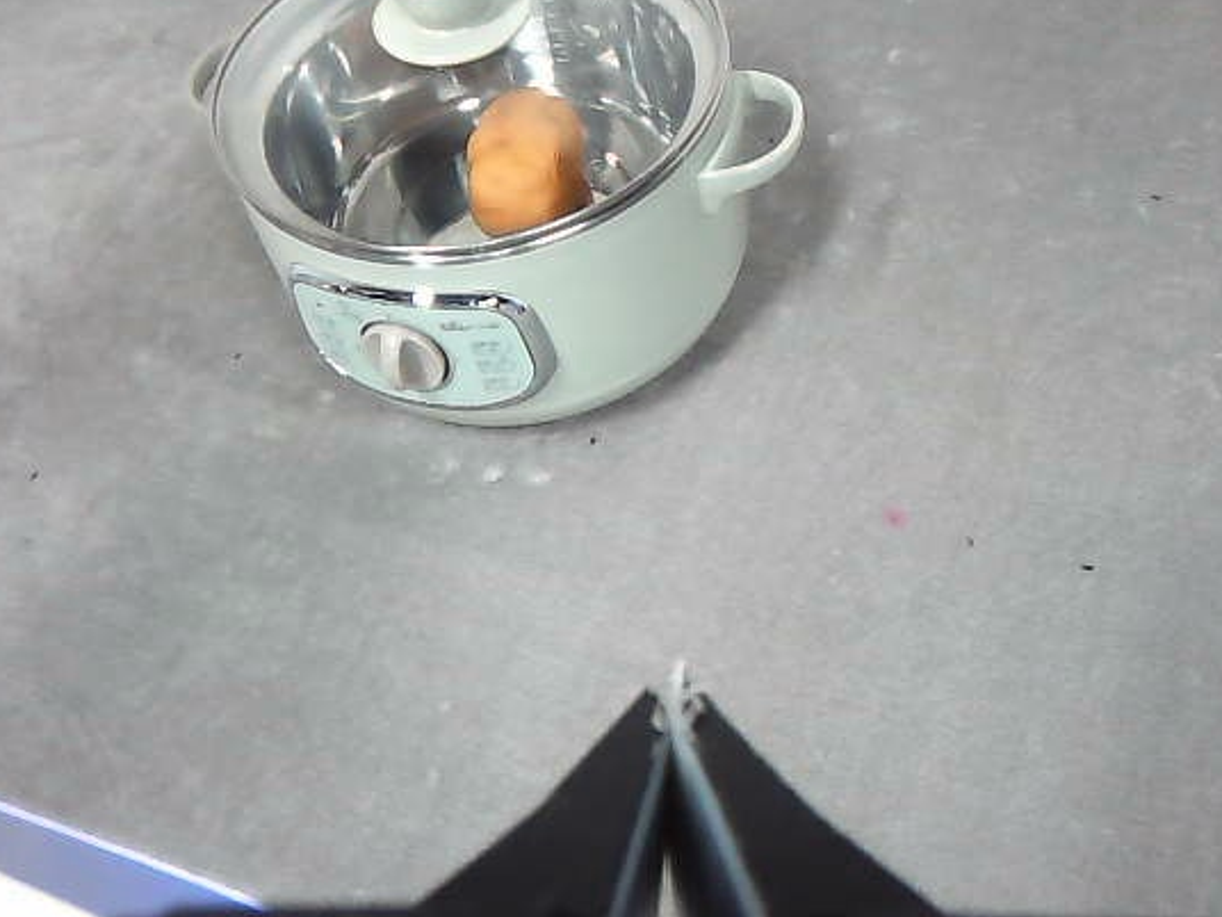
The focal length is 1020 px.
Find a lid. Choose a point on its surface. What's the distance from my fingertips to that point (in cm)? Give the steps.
Where the fingertips would meet: pixel (681, 712), depth ≈ 13.4 cm
Lid: pixel (340, 135), depth ≈ 54.7 cm
Ahead = object depth - fingertip depth = 54.7 - 13.4 = 41.3 cm
Right of the fingertips ≈ -18.1 cm
Down from the fingertips ≈ -22.6 cm
Total distance = √(ahead² + right² + down²) = √(41.3² + (-18.1)² + (-22.6)²) = 50.4 cm
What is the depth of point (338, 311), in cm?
45.7
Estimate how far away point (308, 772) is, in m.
0.457
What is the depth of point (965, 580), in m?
0.477
